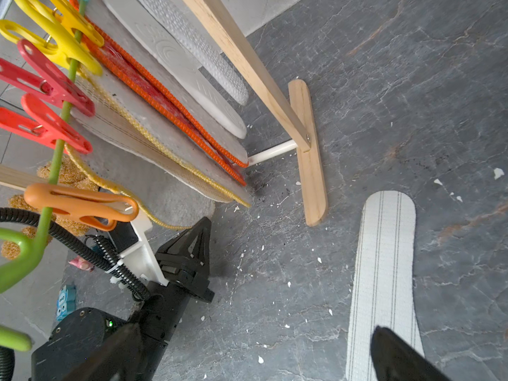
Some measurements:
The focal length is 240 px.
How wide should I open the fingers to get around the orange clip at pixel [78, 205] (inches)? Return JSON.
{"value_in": 0.8}
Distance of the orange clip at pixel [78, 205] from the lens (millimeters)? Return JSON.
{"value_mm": 147}
